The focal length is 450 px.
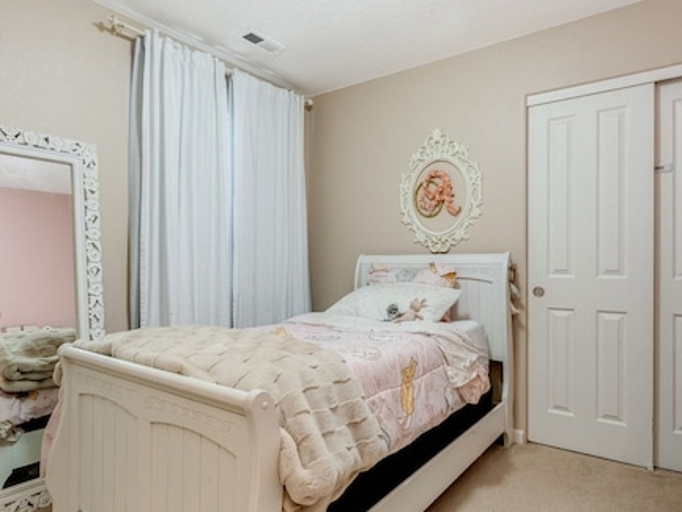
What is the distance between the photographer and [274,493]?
3.50 ft

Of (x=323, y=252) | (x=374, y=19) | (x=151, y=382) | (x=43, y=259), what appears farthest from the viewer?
(x=323, y=252)

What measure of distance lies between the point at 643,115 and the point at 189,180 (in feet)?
8.35

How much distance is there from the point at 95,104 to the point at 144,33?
1.65 ft

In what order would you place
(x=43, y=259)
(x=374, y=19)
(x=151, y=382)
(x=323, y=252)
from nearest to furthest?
(x=151, y=382) → (x=43, y=259) → (x=374, y=19) → (x=323, y=252)

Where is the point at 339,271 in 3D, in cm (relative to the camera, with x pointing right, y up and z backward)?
(-2, -14, -363)

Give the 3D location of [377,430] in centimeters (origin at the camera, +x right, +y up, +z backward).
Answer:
(11, -55, -139)

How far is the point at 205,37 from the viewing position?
2787 millimetres

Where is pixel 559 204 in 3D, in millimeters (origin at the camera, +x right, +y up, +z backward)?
(1287, 299, -2714)

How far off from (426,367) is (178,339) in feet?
3.36

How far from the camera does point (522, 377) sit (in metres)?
2.80

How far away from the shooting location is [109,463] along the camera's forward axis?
57.2 inches

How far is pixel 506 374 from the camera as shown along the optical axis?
2.68m

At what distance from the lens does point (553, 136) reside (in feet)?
9.00

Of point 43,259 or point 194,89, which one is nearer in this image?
point 43,259

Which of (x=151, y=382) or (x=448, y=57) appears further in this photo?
(x=448, y=57)

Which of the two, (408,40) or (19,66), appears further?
(408,40)

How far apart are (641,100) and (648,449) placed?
1.86m

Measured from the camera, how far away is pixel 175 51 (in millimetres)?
2643

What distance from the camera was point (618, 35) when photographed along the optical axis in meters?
2.56

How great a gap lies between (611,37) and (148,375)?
2876mm

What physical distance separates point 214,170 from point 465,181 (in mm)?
1628

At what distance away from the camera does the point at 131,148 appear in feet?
8.32
